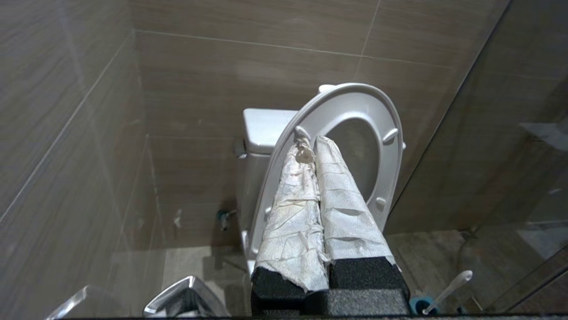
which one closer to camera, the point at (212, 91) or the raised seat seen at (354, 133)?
raised seat seen at (354, 133)
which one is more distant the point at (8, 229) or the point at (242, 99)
point at (242, 99)
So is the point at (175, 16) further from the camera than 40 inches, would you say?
no
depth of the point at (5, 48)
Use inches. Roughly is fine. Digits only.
10
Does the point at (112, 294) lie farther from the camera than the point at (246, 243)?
no
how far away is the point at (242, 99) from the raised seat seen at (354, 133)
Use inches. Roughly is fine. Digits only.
15
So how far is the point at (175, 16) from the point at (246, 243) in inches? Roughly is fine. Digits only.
24
